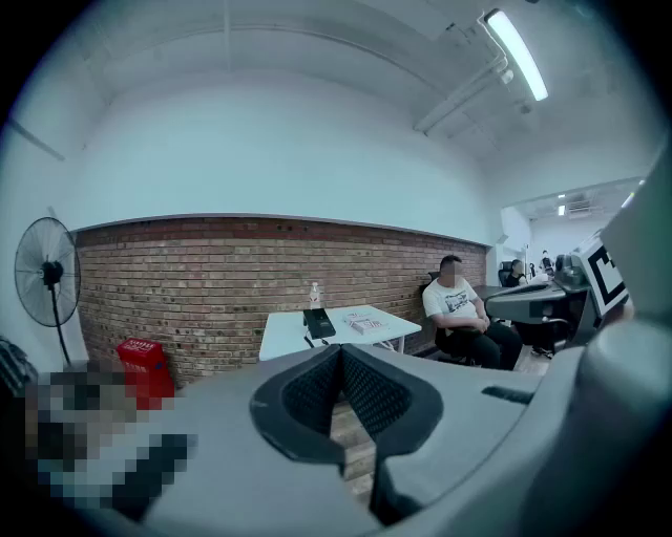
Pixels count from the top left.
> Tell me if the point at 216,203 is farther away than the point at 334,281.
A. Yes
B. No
B.
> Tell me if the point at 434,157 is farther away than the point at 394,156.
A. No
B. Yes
B.
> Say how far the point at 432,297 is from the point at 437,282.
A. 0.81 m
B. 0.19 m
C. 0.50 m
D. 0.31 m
B.
